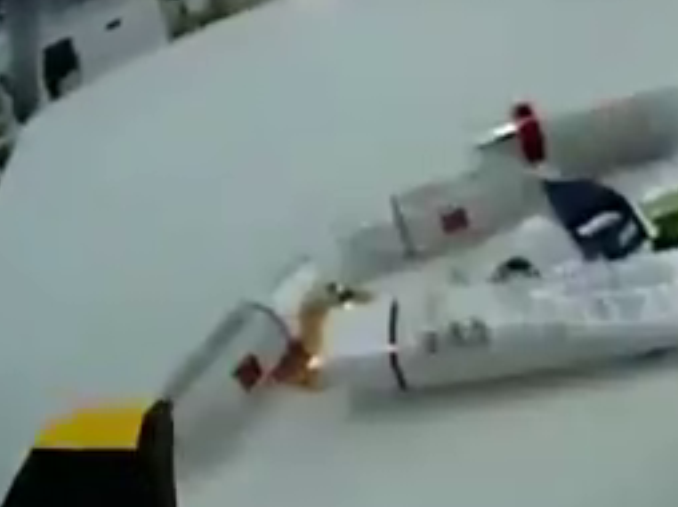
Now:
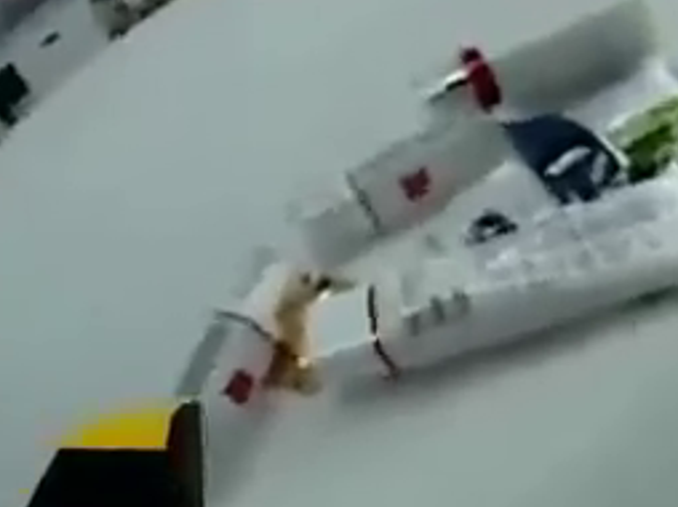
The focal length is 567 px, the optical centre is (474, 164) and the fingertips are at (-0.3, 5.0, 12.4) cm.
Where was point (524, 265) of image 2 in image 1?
[544, 308]
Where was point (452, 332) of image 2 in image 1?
[468, 357]
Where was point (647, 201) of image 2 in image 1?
[667, 268]
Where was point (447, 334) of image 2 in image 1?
[462, 358]
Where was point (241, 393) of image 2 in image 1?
[250, 380]
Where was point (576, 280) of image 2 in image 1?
[591, 329]
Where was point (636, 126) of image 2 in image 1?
[668, 201]
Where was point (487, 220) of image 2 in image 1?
[514, 263]
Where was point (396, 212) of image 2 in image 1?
[430, 241]
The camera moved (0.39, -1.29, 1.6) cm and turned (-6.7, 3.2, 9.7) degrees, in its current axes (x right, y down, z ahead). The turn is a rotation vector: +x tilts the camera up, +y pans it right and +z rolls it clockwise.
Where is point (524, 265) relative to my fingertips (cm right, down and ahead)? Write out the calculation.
Same point in image 1: (544, 308)
Lens distortion: small
With the camera's turn undone = (544, 308) rotated by (6.7, -3.2, -9.7) degrees = (528, 228)
Disparity in y = 228 - 265 = -37 px
Pixels from centre = 228 - 164 = 64 px
Depth = (focal length * move down - pixels from centre * move ahead) / disparity = (567 * (-1.29) - 64 * 1.6) / (-37) = (-731.43 - 102.4) / (-37) = -833.83 / (-37) = 22.5 cm
Right of the camera = (x - centre x) * depth / focal length = (524 - 474) * 22.5 / 567 = 2.0 cm
Down from the camera = (y - centre y) * depth / focal length = (265 - 164) * 22.5 / 567 = 4.0 cm
From the fingertips = (right, down, depth) - fingertips = (2.0, 4.0, 22.5) - (-0.3, 5.0, 12.4) = (2.3, -1.0, 10.1) cm
Would the fingertips close on that exact spot? no
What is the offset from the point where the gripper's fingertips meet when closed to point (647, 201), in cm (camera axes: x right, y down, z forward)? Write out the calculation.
Same point in image 1: (667, 268)
Lens distortion: too large to triangulate
Depth by eye: about 24.6 cm
Right of the camera: about 7.7 cm
Down from the camera: about 1.7 cm
From the fingertips = (right, down, depth) - fingertips = (7.7, 1.7, 24.6) - (-0.3, 5.0, 12.4) = (8.0, -3.3, 12.2) cm
Would the fingertips close on that exact spot? no
